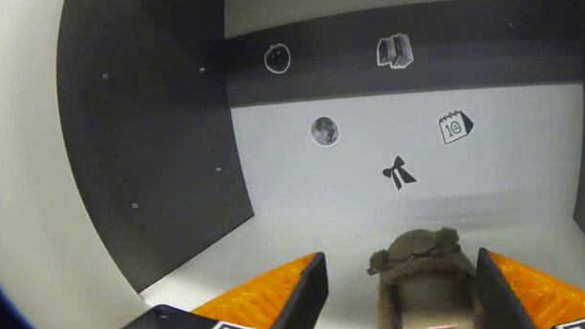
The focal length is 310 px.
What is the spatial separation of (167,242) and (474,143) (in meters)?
0.405

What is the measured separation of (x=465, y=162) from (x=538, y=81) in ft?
0.475

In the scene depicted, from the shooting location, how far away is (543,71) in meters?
0.239

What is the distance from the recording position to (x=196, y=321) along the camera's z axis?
0.294 ft

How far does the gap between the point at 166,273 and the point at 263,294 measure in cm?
29.1

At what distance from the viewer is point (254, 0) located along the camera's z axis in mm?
400

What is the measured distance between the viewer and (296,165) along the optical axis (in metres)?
0.442

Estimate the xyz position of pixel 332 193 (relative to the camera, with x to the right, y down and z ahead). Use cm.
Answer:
(5.5, 4.6, 42.6)

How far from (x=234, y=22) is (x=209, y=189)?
283mm

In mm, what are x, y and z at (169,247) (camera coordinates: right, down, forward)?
(-167, 120, 361)

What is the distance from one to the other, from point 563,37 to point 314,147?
0.360 meters

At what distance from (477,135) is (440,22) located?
0.533ft

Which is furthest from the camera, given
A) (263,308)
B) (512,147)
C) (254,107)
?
(254,107)

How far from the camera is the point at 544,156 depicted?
10.53 inches

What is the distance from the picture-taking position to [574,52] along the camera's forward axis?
20.8cm

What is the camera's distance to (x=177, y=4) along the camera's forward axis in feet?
1.159

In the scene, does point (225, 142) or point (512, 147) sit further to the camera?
point (225, 142)

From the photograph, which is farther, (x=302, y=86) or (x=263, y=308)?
(x=302, y=86)

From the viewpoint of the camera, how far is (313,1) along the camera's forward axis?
1.167 ft

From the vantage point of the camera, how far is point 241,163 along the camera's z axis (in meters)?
0.497

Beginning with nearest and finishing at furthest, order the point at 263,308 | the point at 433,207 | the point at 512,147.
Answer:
the point at 263,308
the point at 512,147
the point at 433,207

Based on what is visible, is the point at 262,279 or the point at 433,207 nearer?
the point at 262,279

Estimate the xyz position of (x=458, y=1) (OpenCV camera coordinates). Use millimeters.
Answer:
(178, -215, 264)
